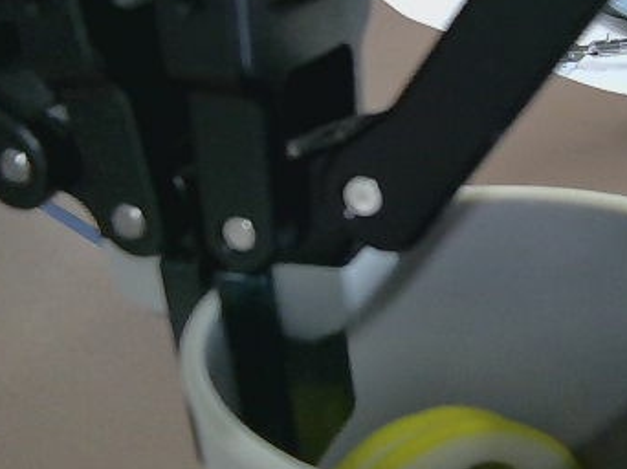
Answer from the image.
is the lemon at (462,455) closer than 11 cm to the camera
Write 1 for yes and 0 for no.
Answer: 0
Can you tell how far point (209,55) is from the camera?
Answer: About 11.2 cm.
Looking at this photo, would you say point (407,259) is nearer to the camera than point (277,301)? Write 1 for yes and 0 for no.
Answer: 0
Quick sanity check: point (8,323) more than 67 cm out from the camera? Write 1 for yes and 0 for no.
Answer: 0
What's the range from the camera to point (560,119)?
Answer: About 67.9 cm.
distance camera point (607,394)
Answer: About 16.9 cm.
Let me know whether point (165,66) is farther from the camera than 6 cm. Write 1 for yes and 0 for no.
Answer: 1
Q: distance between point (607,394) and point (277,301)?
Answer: About 7.5 cm.
